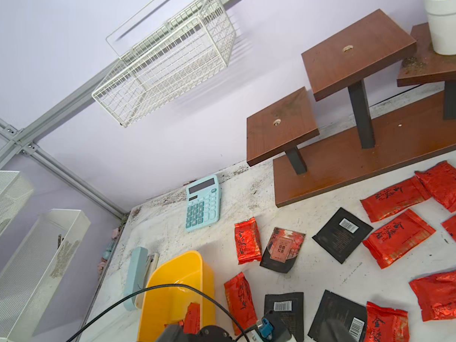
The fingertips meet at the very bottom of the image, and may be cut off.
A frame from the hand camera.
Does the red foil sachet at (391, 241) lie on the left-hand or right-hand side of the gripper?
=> Right.
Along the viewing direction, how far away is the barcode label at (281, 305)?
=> 47.1 cm.
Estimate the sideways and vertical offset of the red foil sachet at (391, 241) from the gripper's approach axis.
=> Right: 23.6 cm / down: 17.3 cm.
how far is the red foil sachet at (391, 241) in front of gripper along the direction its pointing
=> 28.7 cm.
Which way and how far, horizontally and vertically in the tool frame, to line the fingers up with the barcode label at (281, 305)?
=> Right: 5.5 cm / down: 30.0 cm.
